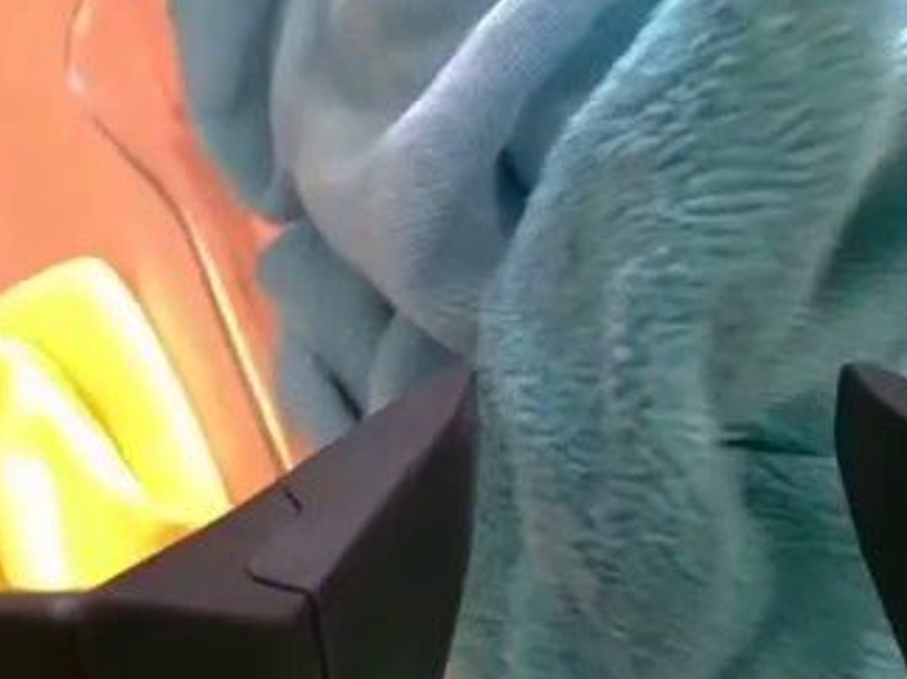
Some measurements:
- Does the yellow towel seen at (15, 469) lie on the left-hand or right-hand side of the gripper?
- left
- Along the approach vector, what's the offset from the TCP to the yellow towel seen at (15, 469)? Round it. Say it as you would aloud.
- thirteen centimetres
- how far is the yellow towel seen at (15, 469) off the gripper line vertically in the hand cam
Round it. Say it as you would aloud.
- down by ten centimetres
